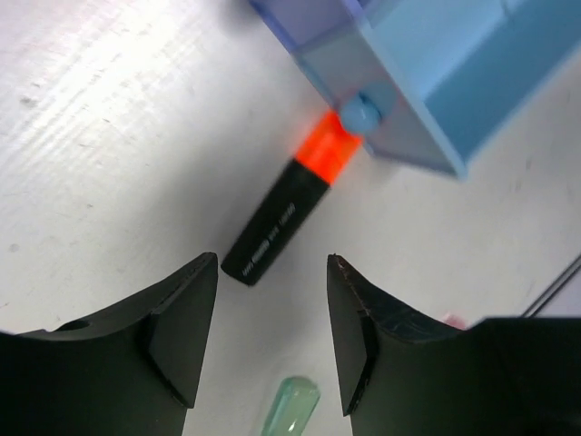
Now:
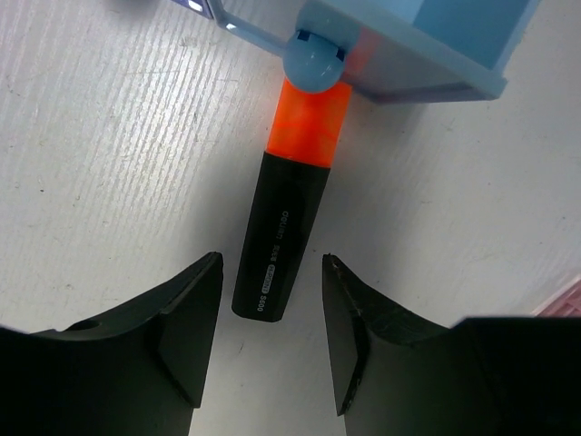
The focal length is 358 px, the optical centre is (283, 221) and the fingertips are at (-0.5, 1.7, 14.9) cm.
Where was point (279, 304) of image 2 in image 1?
[259, 273]
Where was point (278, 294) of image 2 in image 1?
[261, 265]
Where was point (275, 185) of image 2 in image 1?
[294, 186]
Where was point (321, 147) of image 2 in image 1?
[332, 170]
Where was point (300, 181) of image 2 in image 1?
[311, 188]
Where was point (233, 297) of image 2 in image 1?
[226, 257]
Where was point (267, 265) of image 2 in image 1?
[263, 240]
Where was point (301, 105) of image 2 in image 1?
[331, 137]
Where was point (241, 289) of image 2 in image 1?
[236, 253]
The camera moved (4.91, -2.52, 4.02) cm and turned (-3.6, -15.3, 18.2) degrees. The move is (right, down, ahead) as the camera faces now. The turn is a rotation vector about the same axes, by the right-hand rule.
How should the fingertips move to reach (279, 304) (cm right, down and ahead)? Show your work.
Match in image 1: (259, 273)
Lens distortion: small
Without the rotation = (259, 273) rotated by (3.6, 15.3, -18.2) degrees = (368, 241)
Parallax in x = 368 - 279 = 89 px
Pixels from centre = 368 - 283 = 85 px
Depth = (focal length * move right - pixels from centre * move ahead) / parallax = (358 * 4.91 - 85 * 4.02) / 89 = (1757.78 - 341.7) / 89 = 1416.08 / 89 = 15.9 cm
Right of the camera = (x - centre x) * depth / focal length = (279 - 283) * 15.9 / 358 = -0.2 cm
Down from the camera = (y - centre y) * depth / focal length = (304 - 221) * 15.9 / 358 = 3.7 cm
From the fingertips = (right, down, depth) - fingertips = (-0.2, 3.7, 15.9) - (-0.5, 1.7, 14.9) = (0.3, 2.0, 1.0) cm
Would closing now pinch that exact spot? no
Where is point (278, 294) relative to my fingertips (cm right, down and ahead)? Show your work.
Match in image 1: (261, 265)
Lens distortion: small
Without the rotation = (261, 265) rotated by (3.6, 15.3, -18.2) degrees = (368, 233)
Parallax in x = 368 - 278 = 90 px
Pixels from centre = 368 - 283 = 85 px
Depth = (focal length * move right - pixels from centre * move ahead) / parallax = (358 * 4.91 - 85 * 4.02) / 90 = (1757.78 - 341.7) / 90 = 1416.08 / 90 = 15.7 cm
Right of the camera = (x - centre x) * depth / focal length = (278 - 283) * 15.7 / 358 = -0.2 cm
Down from the camera = (y - centre y) * depth / focal length = (294 - 221) * 15.7 / 358 = 3.2 cm
From the fingertips = (right, down, depth) - fingertips = (-0.2, 3.2, 15.7) - (-0.5, 1.7, 14.9) = (0.3, 1.5, 0.8) cm
Would closing now pinch that exact spot? maybe
